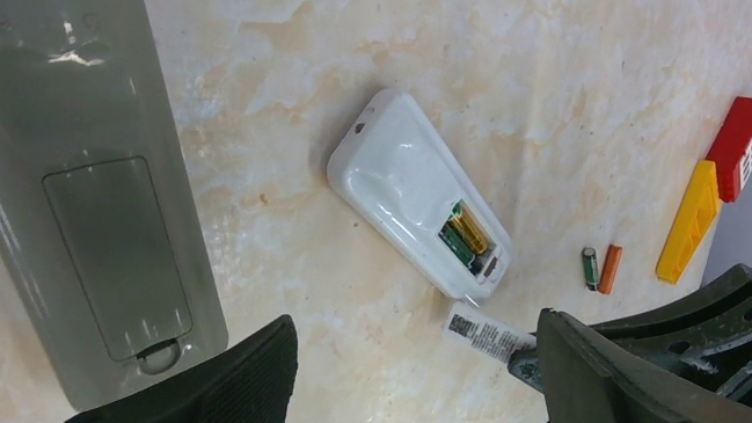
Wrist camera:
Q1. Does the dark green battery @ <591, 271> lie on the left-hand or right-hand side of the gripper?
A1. In the photo, the dark green battery @ <591, 271> is found to the right of the gripper.

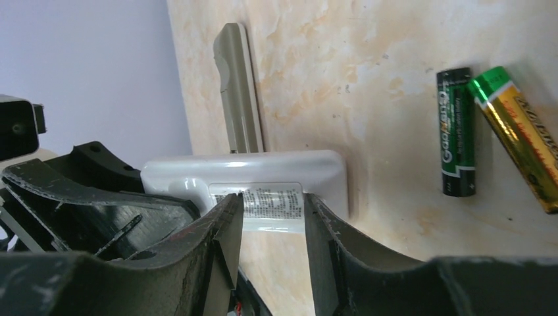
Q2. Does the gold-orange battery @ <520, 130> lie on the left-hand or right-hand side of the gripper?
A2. In the photo, the gold-orange battery @ <520, 130> is found to the right of the gripper.

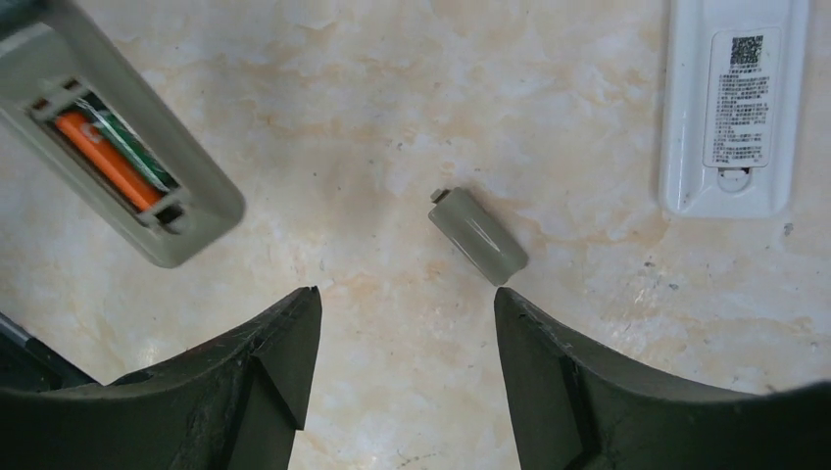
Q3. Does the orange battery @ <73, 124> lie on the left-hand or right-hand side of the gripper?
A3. In the photo, the orange battery @ <73, 124> is found to the left of the gripper.

